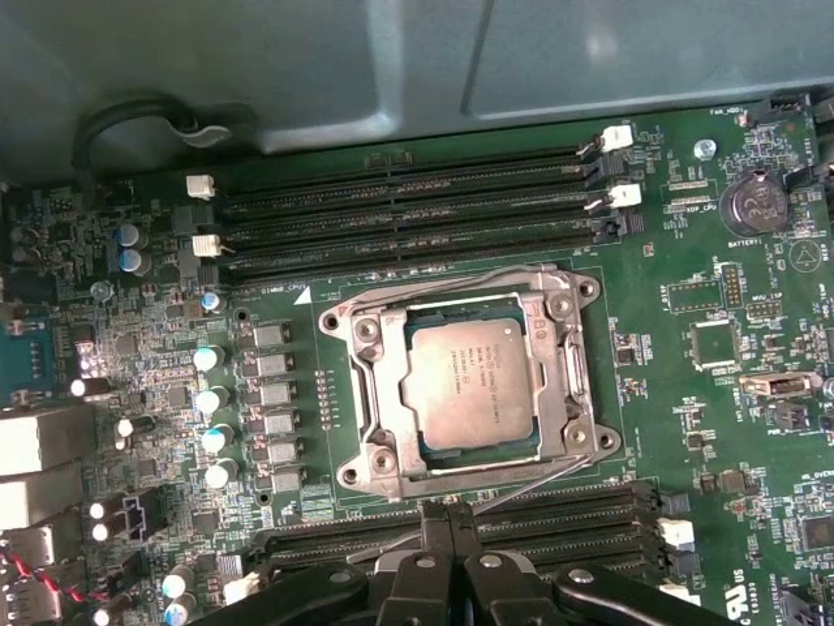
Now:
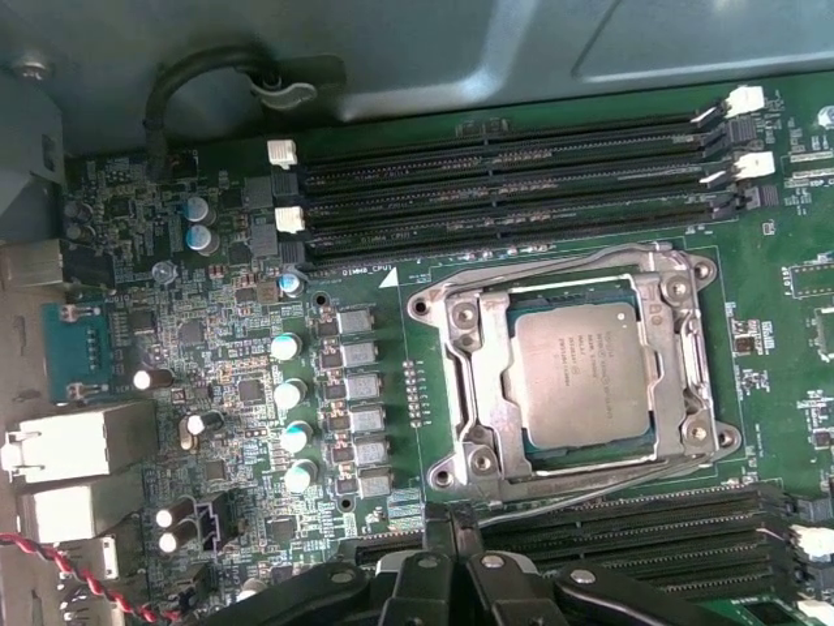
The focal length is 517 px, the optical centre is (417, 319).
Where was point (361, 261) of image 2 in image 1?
[278, 281]
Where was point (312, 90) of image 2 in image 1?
[225, 131]
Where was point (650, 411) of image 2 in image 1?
[535, 416]
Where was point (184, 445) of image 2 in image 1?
[118, 445]
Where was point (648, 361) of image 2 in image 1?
[533, 372]
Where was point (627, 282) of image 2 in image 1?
[515, 299]
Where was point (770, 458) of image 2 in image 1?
[648, 458]
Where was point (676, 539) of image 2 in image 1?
[559, 531]
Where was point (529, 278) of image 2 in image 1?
[428, 296]
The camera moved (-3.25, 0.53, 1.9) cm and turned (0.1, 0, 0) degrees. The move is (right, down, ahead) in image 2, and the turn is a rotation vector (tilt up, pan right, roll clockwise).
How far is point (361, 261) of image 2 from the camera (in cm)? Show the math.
Match in image 1: (278, 281)
Lens distortion: small
Without the rotation = (278, 281) rotated by (-0.1, 0, 0) degrees = (278, 282)
Parallax in x = 278 − 361 = -83 px
Pixels from centre = 278 − 417 = -139 px
Depth = (focal length × move right − pixels from centre × move ahead) ÷ parallax = (517 × (-3.25) − (-139) × 1.9) ÷ (-83) = (-1680.25 − (-264.1)) ÷ (-83) = -1416.15 ÷ (-83) = 17.1 cm
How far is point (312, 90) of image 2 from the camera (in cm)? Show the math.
Match in image 1: (225, 131)
Lens distortion: small
Without the rotation = (225, 131) rotated by (-0.1, 0, 0) degrees = (225, 132)
Parallax in x = 225 − 312 = -87 px
Pixels from centre = 225 − 417 = -192 px
Depth = (focal length × move right − pixels from centre × move ahead) ÷ parallax = (517 × (-3.25) − (-192) × 1.9) ÷ (-87) = (-1680.25 − (-364.8)) ÷ (-87) = -1315.45 ÷ (-87) = 15.1 cm
